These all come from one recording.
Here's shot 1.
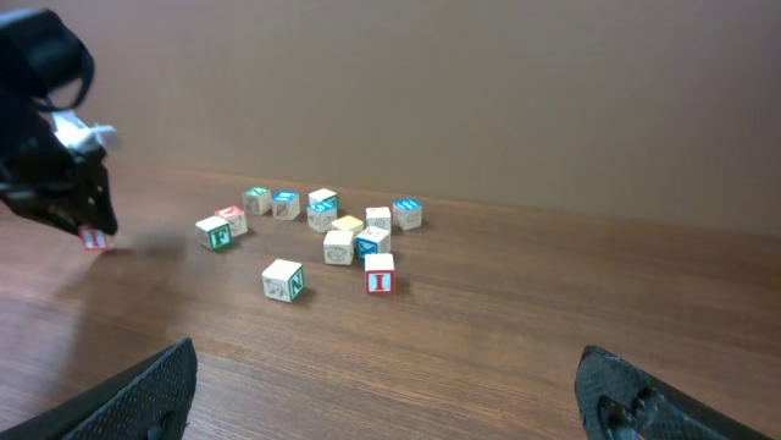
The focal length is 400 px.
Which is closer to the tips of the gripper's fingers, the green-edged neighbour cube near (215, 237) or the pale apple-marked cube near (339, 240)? the pale apple-marked cube
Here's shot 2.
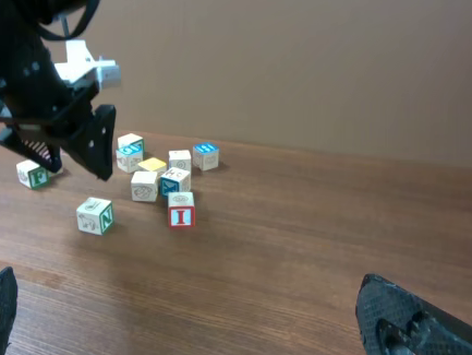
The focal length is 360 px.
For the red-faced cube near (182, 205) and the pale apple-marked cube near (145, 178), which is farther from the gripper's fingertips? the pale apple-marked cube
